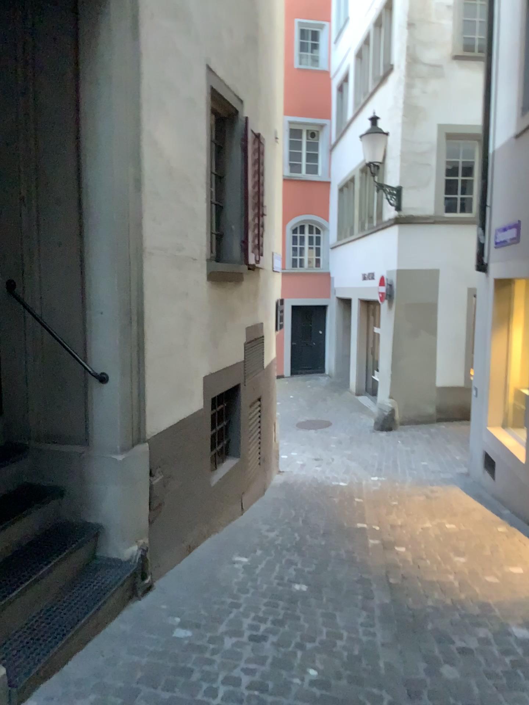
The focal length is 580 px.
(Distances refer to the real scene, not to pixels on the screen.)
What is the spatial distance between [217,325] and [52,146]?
196 centimetres

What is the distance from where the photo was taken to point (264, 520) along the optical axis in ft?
16.3

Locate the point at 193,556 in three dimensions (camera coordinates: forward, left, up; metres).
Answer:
(3.95, 0.48, -1.44)

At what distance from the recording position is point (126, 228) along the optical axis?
9.87 feet

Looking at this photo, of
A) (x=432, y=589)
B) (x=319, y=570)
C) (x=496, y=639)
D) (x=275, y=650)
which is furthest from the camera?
(x=319, y=570)

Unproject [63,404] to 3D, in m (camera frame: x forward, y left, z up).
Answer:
(3.24, 1.11, -0.33)

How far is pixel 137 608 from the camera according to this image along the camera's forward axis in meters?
3.06

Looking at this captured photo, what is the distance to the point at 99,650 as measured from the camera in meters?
2.61

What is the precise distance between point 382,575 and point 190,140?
3.20 m

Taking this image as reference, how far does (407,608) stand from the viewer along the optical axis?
134 inches

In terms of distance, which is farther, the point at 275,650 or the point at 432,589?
the point at 432,589

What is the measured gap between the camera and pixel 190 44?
3.92 metres

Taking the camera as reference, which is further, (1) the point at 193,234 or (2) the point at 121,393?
(1) the point at 193,234

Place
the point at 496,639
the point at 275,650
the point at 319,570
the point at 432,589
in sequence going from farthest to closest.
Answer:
the point at 319,570 → the point at 432,589 → the point at 496,639 → the point at 275,650

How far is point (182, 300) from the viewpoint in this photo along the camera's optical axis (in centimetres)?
373

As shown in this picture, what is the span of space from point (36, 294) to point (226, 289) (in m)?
1.87

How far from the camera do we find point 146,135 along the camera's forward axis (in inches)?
122

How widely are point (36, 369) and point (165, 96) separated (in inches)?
67.7

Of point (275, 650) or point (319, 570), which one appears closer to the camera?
point (275, 650)

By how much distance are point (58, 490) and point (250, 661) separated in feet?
4.51

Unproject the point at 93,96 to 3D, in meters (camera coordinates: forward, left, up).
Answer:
(2.98, 0.87, 1.27)

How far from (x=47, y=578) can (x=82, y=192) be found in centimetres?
193

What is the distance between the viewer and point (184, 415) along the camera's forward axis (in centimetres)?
393
